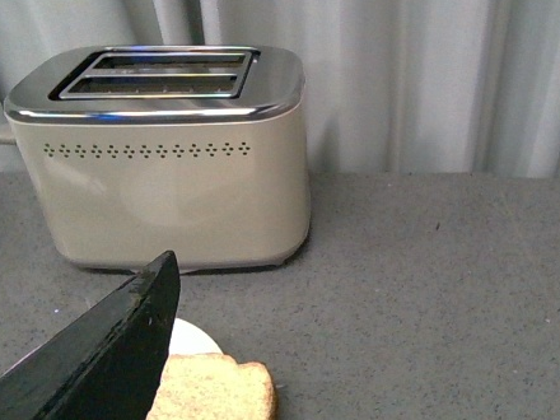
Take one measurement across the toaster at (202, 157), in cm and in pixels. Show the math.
Actual span ≈ 23.7 cm
Edges: (26, 163), (306, 154)
Span in the image = √((306 - 26)² + (163 - 154)²) = 280 px
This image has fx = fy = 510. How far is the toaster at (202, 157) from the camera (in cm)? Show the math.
Distance = focal length × actual span / span in the image = 510 × 23.7 / 280 = 43.2 cm
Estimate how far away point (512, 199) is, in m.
0.604
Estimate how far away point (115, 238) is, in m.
0.461
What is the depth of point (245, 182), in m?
0.432
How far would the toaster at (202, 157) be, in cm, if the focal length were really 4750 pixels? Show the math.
Distance = focal length × actual span / span in the image = 4750 × 23.7 / 280 = 402.1 cm
